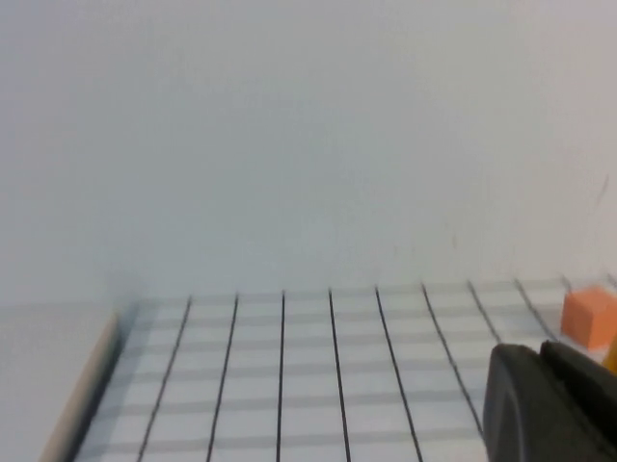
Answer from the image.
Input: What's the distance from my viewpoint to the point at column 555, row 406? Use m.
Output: 0.088 m.
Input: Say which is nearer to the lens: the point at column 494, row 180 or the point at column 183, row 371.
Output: The point at column 183, row 371.
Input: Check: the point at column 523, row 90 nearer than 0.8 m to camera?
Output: Yes.
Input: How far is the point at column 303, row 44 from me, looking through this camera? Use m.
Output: 0.523 m.
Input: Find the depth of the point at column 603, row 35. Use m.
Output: 0.530 m.
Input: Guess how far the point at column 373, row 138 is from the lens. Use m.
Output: 0.565 m.
